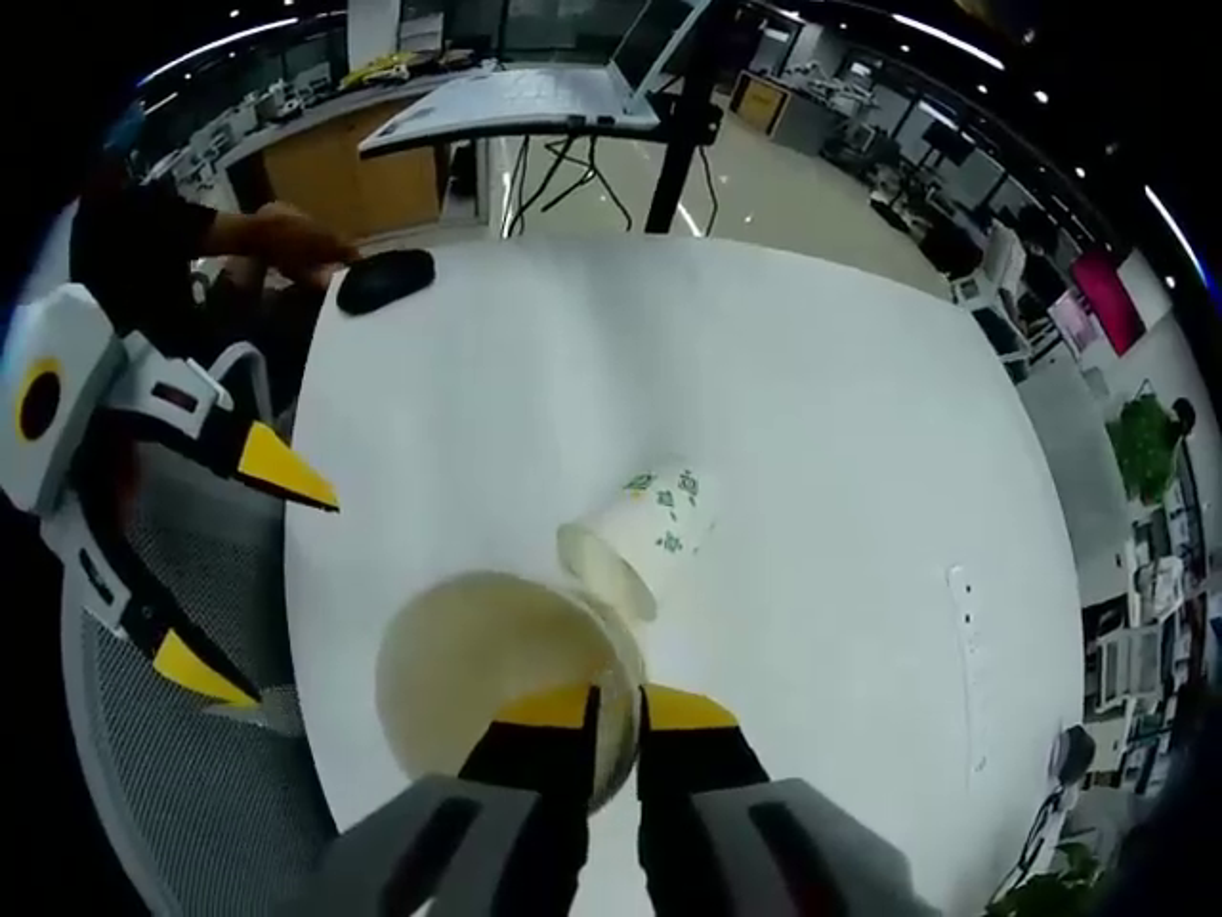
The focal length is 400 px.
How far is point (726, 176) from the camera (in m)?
1.914
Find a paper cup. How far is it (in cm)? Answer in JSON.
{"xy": [625, 553], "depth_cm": 18.8}
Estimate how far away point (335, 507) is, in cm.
13.8
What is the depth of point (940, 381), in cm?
42.2
